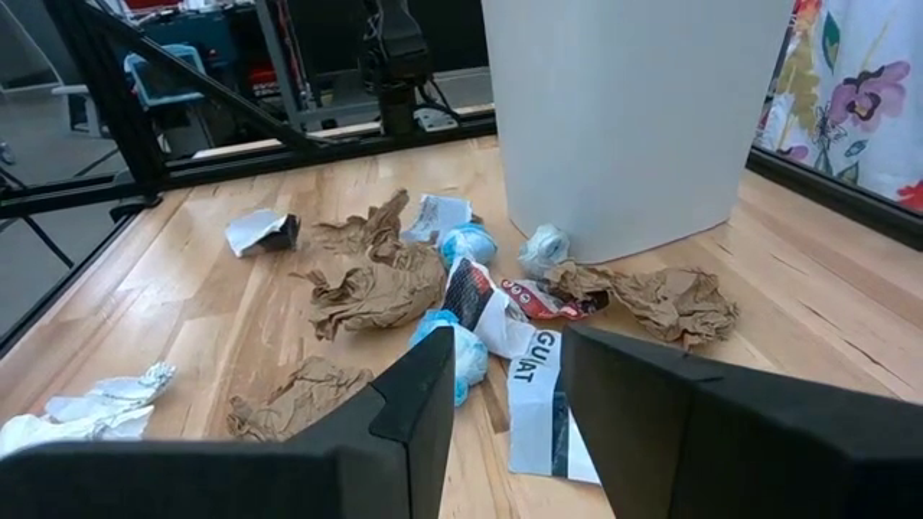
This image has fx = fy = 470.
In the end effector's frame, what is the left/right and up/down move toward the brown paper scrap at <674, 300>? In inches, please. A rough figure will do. It's 5 inches right and 3 inches down.
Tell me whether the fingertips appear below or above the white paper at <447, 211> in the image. In the image, the fingertips are below the white paper at <447, 211>.
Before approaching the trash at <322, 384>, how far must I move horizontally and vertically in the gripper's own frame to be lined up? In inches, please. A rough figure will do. You'd move 4 inches left and 5 inches down.
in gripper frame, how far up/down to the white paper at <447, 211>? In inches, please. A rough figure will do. Move 2 inches down.
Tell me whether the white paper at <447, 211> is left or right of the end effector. Left for the white paper at <447, 211>.
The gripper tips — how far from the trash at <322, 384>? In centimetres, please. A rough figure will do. I estimate 23 centimetres.
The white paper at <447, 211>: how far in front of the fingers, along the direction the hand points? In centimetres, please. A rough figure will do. 34 centimetres or so.
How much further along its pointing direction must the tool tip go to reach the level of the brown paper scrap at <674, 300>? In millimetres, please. Approximately 189 millimetres.
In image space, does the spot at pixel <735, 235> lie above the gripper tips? Yes.
